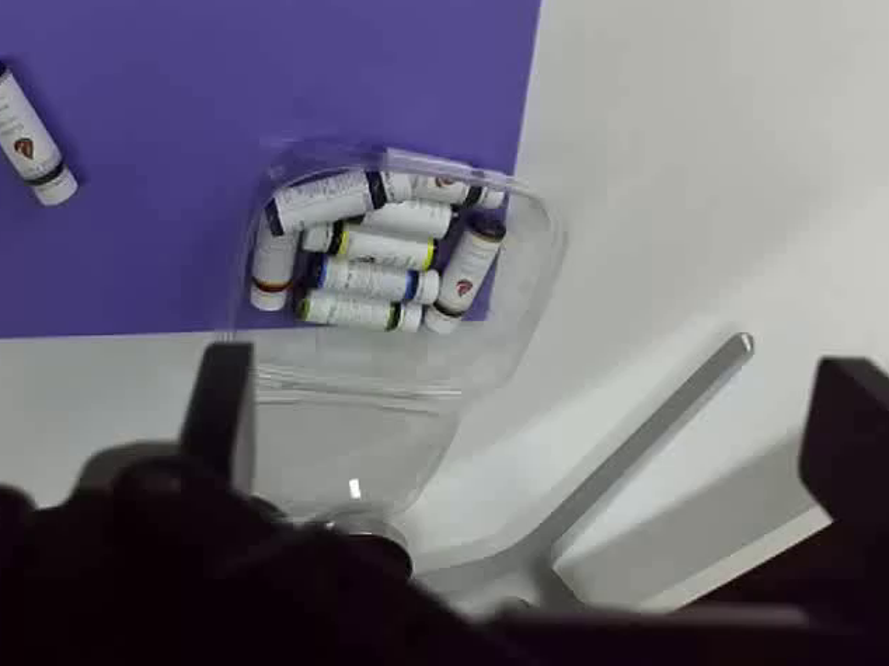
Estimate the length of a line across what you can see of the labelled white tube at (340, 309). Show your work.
Actual size: about 7.8 cm
Endpoints: (297, 305), (420, 317)
Apparent size = sqrt((420 - 297)^2 + (317 - 305)^2) = 124 px
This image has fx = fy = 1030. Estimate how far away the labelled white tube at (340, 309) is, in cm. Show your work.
Depth = focal length * actual size / apparent size = 1030 * 7.8 / 124 = 64.8 cm
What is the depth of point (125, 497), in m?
0.112
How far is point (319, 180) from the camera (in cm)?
54.5
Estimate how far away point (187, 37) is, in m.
0.528
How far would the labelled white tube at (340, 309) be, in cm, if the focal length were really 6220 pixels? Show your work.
Depth = focal length * actual size / apparent size = 6220 * 7.8 / 124 = 391.3 cm
